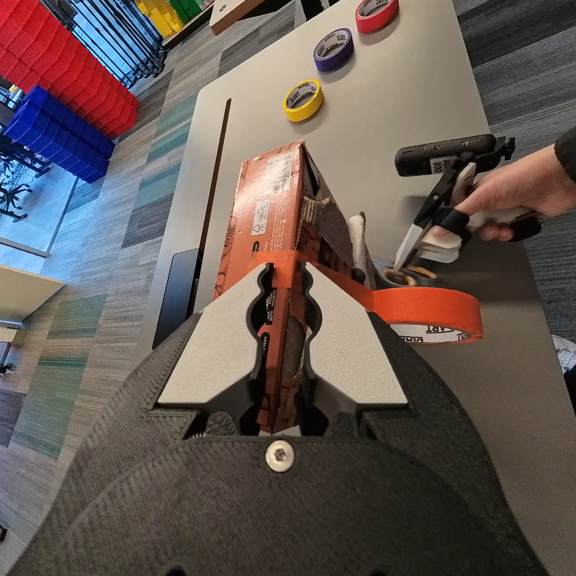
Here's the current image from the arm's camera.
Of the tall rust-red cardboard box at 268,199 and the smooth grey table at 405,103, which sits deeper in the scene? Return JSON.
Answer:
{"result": "smooth grey table"}
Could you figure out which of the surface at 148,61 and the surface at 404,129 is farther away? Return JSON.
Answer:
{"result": "surface at 148,61"}
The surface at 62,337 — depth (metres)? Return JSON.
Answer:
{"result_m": 2.366}
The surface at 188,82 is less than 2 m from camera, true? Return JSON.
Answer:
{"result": false}
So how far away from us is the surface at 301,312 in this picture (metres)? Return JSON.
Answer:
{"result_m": 0.150}
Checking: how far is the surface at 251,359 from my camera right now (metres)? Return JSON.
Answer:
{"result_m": 0.076}
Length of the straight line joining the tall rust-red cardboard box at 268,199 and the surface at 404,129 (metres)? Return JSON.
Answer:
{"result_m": 0.424}
